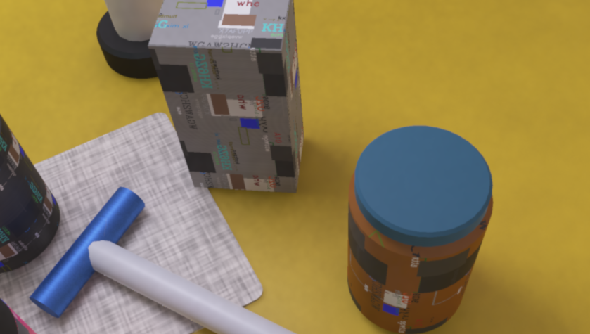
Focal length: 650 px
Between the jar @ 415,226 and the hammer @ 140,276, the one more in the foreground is the jar.
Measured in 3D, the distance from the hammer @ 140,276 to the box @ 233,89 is 15.7 cm.
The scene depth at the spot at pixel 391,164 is 39.2 cm.
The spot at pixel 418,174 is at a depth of 38.7 cm.
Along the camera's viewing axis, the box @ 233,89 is 45.3 cm out.
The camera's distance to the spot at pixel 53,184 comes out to 57.2 cm.
